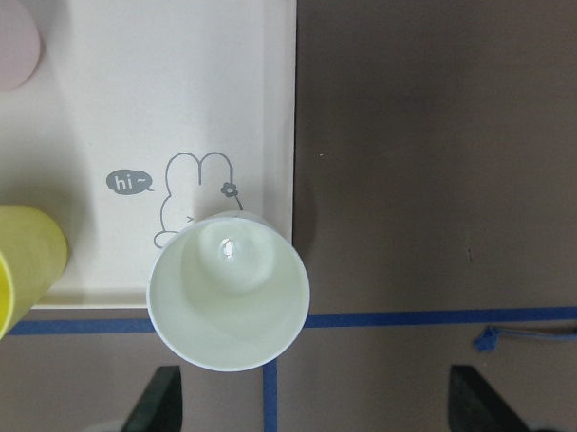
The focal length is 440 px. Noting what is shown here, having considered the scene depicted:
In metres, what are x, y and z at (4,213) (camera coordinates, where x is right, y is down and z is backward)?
(-0.146, -0.001, -0.224)

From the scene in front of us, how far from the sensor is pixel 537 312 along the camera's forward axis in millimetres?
287

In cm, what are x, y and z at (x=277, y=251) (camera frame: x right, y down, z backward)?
(-0.6, 2.0, -25.2)

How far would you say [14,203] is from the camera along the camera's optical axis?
0.252m

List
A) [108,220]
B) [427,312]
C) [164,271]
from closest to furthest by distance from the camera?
[164,271]
[108,220]
[427,312]

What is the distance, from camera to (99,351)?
27.0 cm

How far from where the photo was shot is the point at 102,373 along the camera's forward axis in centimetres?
27.2

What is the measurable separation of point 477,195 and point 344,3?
0.461 ft

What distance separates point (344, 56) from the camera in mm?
255

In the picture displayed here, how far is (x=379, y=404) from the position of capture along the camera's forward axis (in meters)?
0.288

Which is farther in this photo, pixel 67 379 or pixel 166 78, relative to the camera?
pixel 67 379

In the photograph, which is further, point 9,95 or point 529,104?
point 529,104

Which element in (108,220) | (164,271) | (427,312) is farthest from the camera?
(427,312)

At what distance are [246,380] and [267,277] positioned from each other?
75 mm

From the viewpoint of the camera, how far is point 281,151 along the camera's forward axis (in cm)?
25.8

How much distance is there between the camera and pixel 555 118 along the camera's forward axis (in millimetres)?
269

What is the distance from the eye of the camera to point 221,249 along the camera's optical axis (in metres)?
0.260

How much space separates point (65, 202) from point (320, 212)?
0.150 m

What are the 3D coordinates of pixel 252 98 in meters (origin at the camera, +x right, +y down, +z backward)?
(-0.021, -0.068, -0.253)

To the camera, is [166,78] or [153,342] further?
[153,342]

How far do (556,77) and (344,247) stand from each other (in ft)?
0.542

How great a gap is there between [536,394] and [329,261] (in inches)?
6.70

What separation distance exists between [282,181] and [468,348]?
16.4 centimetres
